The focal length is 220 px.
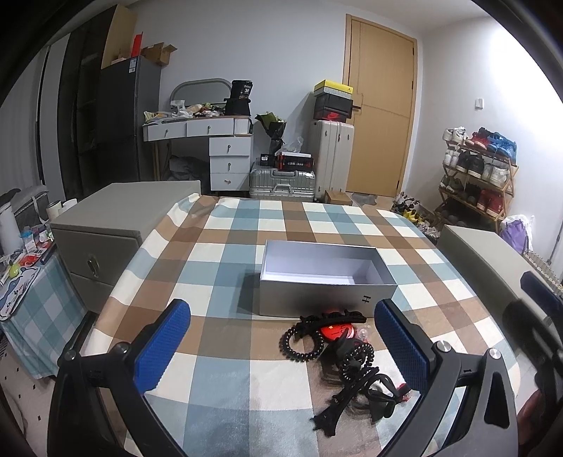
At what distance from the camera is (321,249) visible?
0.339 m

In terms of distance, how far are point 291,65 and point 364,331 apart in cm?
226.5

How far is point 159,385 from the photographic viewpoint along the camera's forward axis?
16.9cm

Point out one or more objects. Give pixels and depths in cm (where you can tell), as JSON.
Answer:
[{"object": "dressing table", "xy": [200, 130], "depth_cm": 147.3}, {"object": "open grey box", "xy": [327, 291], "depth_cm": 25.8}, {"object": "shoe rack", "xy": [482, 168]}]

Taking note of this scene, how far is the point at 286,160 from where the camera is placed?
57.78 inches

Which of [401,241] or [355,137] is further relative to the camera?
[355,137]

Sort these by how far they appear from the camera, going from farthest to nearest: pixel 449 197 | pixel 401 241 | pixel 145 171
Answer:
1. pixel 145 171
2. pixel 449 197
3. pixel 401 241

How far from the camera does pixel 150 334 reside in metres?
0.070

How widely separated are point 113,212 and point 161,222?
6.44 inches

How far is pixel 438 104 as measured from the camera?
4.856 ft

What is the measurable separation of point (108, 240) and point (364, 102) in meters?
2.408

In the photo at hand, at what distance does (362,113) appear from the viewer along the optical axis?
6.192ft

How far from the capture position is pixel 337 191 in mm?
1782

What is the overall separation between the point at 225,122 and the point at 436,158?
204.5cm

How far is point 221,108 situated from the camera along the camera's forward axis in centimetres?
162.9

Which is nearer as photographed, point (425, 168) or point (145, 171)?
point (145, 171)

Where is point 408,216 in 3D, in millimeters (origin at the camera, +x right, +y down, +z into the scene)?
(1056, -204, 1584)

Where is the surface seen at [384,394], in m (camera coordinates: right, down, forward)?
(0.108, 0.162, 0.166)
